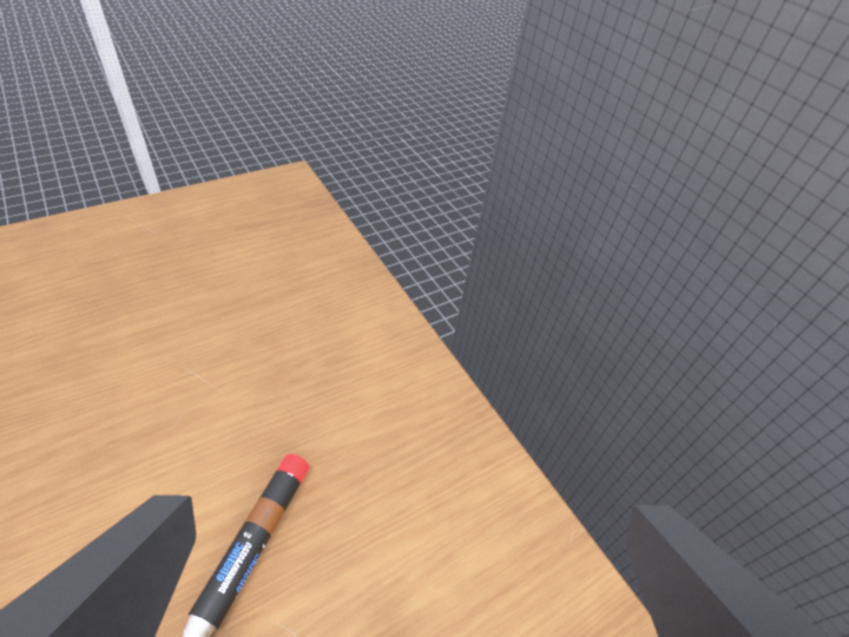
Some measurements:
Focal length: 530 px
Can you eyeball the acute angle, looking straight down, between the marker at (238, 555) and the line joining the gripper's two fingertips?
70 degrees

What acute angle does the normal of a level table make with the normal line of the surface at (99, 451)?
0 degrees

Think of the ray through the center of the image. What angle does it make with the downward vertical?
42 degrees

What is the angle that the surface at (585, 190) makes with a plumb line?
0 degrees

